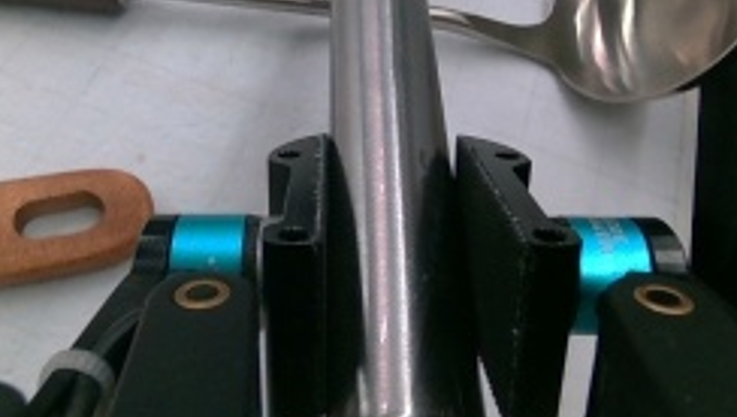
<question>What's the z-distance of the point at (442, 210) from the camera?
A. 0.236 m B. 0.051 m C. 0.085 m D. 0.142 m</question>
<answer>C. 0.085 m</answer>
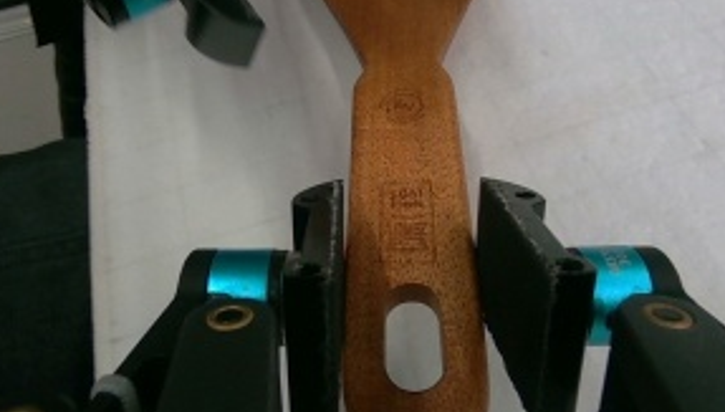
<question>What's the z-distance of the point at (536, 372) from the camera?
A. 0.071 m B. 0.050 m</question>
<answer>A. 0.071 m</answer>
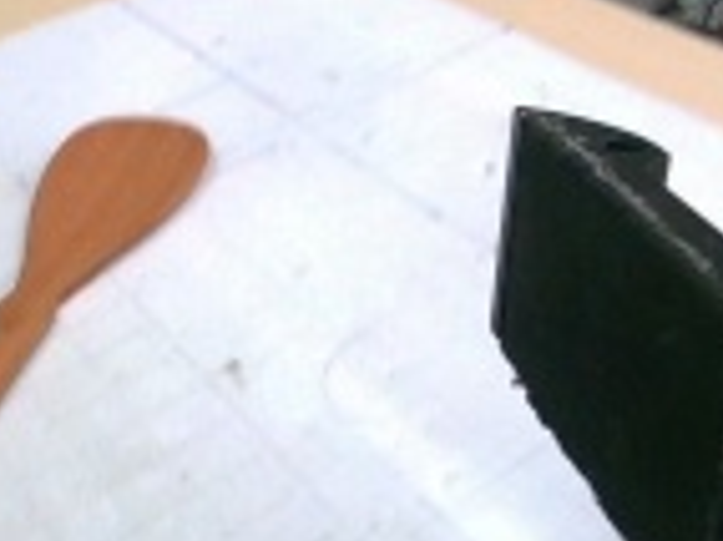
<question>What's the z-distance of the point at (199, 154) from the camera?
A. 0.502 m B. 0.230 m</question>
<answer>A. 0.502 m</answer>
